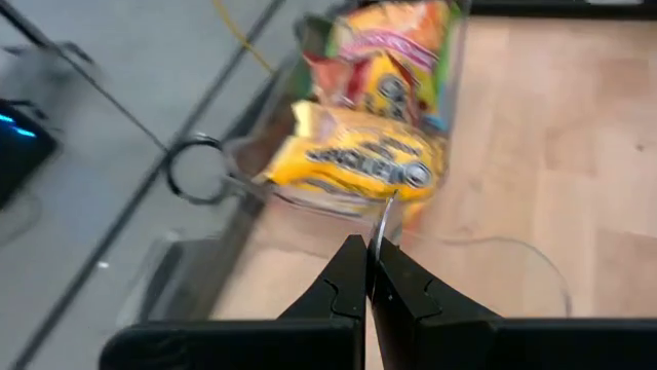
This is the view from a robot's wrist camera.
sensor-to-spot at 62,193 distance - 1.7 meters
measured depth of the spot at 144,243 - 1.5 meters
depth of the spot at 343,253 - 0.1 meters
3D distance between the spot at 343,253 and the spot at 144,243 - 1.6 meters
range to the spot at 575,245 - 0.3 meters
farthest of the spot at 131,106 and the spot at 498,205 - The spot at 131,106
